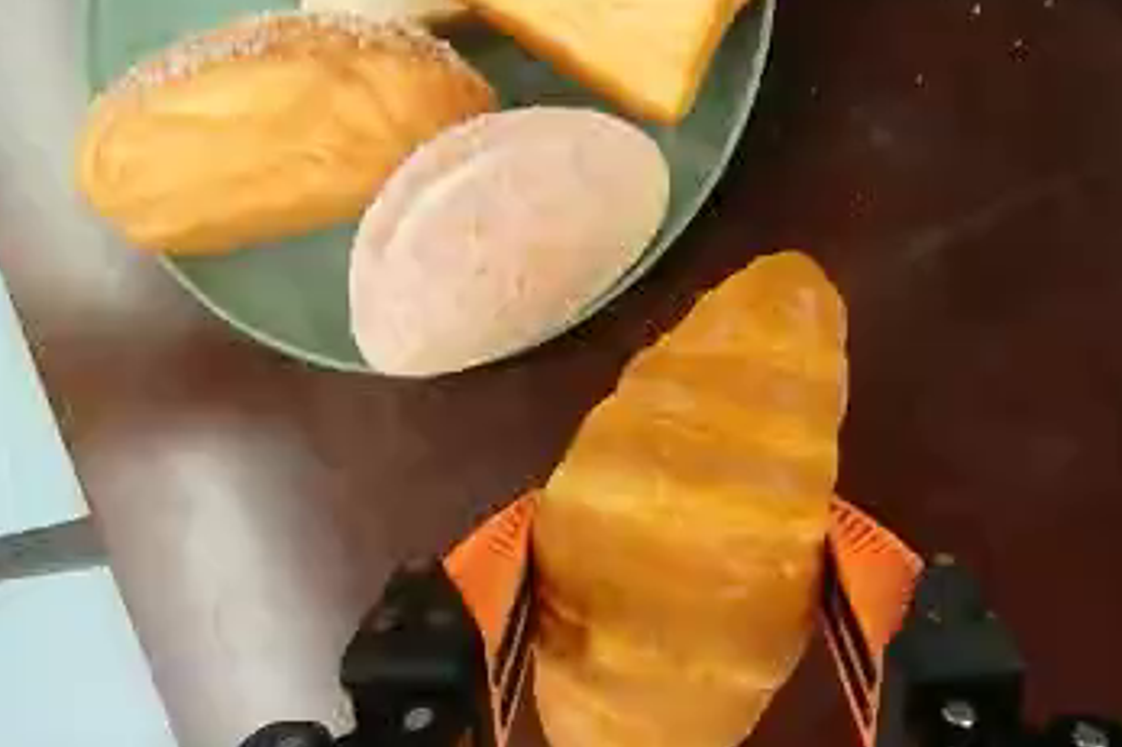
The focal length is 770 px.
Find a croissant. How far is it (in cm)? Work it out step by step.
Pixel: (690, 486)
Edge pixels: (539, 520), (819, 567)
Span in the image = √((819 - 539)² + (567 - 520)²) = 284 px
Actual span ≈ 5.8 cm
Distance = focal length · actual span / span in the image = 770 · 5.8 / 284 = 15.7 cm
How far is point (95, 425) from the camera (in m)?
0.310
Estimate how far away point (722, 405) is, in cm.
15.7
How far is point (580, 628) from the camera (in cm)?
15.9
